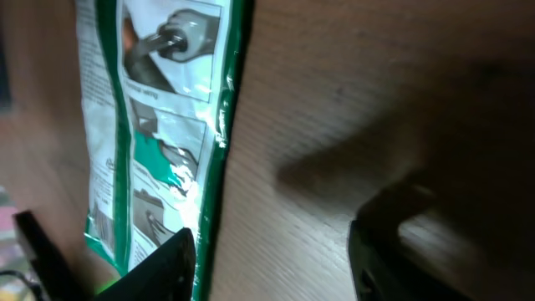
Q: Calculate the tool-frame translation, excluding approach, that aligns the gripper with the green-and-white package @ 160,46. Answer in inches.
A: Move the gripper 1.7 inches left and 2.5 inches up.
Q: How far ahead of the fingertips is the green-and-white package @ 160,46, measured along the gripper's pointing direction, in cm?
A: 5.0 centimetres along the approach axis.
